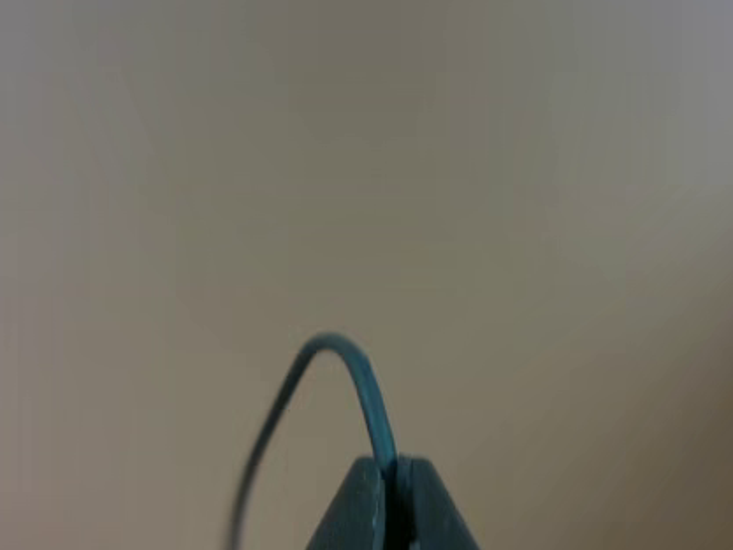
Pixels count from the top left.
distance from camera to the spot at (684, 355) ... 0.421m
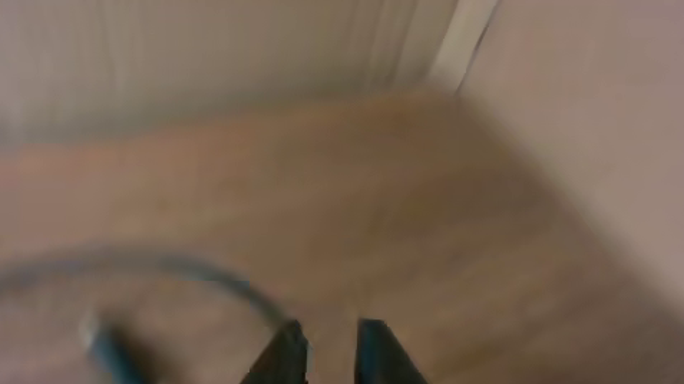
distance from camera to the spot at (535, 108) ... 0.282m
